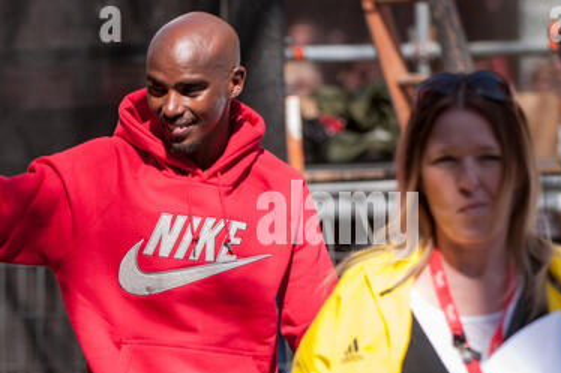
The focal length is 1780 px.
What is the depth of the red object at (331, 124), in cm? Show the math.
Edges: (320, 122), (344, 122)
True size ≈ 8.8 cm
Size in the image = 344 - 320 = 24 px
Distance from the camera = focal length · true size / size in the image = 1780 · 8.8 / 24 = 652.7 cm
